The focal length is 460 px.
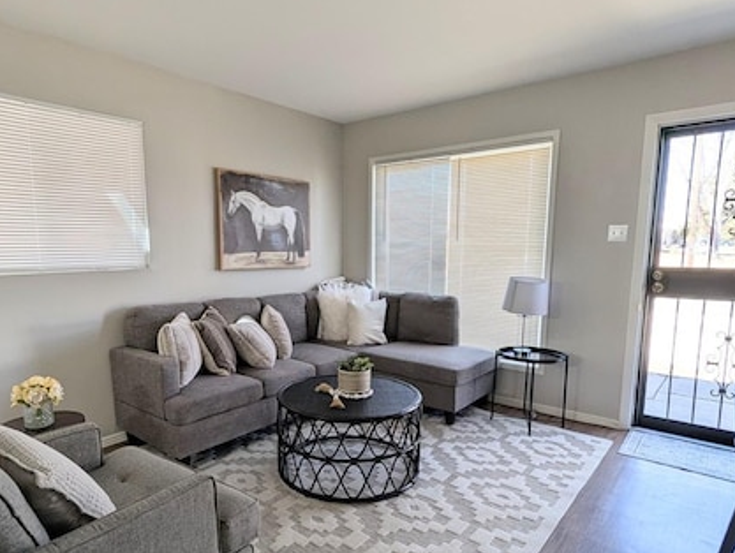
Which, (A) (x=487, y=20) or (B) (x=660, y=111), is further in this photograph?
(B) (x=660, y=111)

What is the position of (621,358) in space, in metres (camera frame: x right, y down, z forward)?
(1.76, 0.59, 3.39)

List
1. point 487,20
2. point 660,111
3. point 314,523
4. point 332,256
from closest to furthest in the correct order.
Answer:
point 314,523
point 487,20
point 660,111
point 332,256

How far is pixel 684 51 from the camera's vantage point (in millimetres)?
3157

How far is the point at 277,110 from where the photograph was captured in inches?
158

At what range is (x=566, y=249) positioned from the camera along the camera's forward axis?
3590 mm

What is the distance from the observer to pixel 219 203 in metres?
3.51

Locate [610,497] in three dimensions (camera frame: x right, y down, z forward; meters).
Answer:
(1.26, 1.17, 2.47)

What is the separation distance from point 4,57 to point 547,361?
3779 millimetres

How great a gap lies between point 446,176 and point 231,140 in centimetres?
186

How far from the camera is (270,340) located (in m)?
3.28

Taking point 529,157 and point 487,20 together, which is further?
point 529,157

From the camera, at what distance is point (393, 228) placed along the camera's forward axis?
4.50 metres

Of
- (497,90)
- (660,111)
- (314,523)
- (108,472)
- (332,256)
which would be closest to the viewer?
(108,472)

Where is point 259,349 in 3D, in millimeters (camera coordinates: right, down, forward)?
(-777, 525, 3138)

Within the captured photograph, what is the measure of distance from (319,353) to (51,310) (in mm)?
1897

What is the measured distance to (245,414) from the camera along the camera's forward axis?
277 cm

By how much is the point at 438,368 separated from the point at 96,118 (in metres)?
2.80

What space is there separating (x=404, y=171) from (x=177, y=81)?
2.10 metres

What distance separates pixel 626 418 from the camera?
339 cm

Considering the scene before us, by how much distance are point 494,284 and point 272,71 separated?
7.85ft

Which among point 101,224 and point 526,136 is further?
point 526,136

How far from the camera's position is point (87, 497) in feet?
3.68
